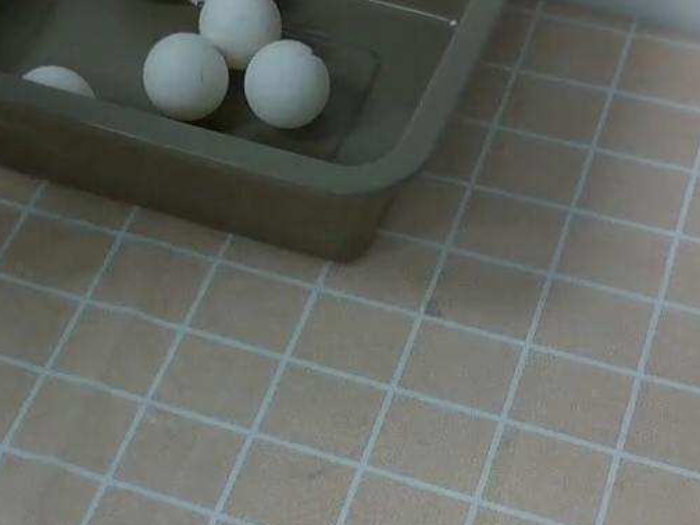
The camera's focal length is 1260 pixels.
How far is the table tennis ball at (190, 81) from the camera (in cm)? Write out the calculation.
True size ≈ 4.0 cm
Opposite edges: (155, 46), (217, 108)
Apparent size = sqrt((217 - 155)^2 + (108 - 46)^2) = 88 px
Depth = focal length * true size / apparent size = 1260 * 4.0 / 88 = 57.3 cm
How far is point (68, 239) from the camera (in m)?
0.57
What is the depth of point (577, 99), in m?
0.61
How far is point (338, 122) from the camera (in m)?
0.61
